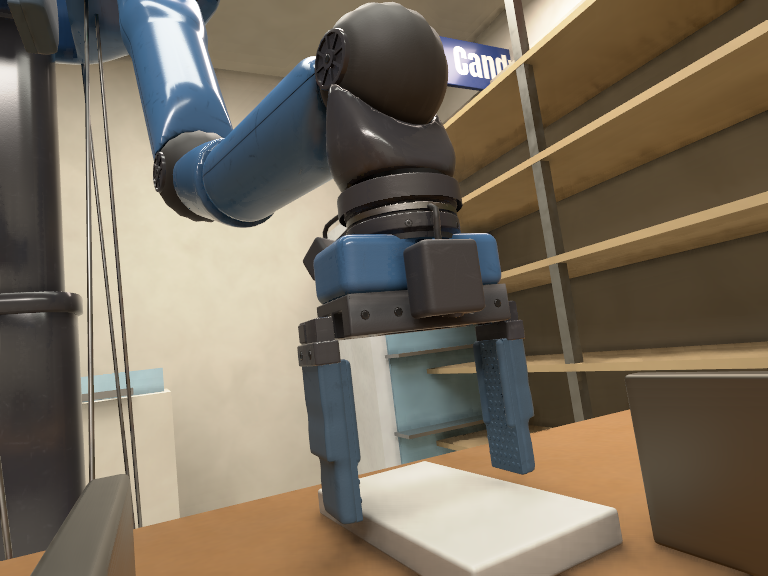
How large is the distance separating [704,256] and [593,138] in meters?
0.717

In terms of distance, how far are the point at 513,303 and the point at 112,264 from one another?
3433mm

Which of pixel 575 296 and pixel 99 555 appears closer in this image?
pixel 99 555

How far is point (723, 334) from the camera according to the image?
2.009 m

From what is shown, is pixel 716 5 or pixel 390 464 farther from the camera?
pixel 390 464

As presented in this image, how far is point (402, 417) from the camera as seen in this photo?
2.888m

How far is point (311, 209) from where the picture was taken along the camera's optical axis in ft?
12.555

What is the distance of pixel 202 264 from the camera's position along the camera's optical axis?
134.52 inches

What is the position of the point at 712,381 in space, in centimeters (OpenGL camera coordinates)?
(12.0, -3.4, -17.9)

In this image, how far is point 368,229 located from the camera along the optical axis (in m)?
0.251

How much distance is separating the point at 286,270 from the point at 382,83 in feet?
11.429

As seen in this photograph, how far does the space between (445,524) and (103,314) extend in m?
3.416

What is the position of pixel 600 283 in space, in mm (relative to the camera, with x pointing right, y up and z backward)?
(1120, 23, -2540)

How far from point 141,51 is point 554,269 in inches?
69.48

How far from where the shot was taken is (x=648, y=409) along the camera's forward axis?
20.3cm

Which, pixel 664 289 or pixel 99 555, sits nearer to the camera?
pixel 99 555

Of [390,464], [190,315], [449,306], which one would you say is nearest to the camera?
[449,306]

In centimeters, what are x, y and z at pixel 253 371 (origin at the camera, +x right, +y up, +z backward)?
(-91.5, -58.5, -344.2)

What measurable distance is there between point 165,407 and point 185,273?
4.537ft

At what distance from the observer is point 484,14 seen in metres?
3.411

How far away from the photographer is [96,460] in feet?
6.730

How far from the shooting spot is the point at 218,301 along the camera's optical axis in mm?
3421

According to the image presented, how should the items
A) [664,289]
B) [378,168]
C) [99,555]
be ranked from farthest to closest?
[664,289], [378,168], [99,555]
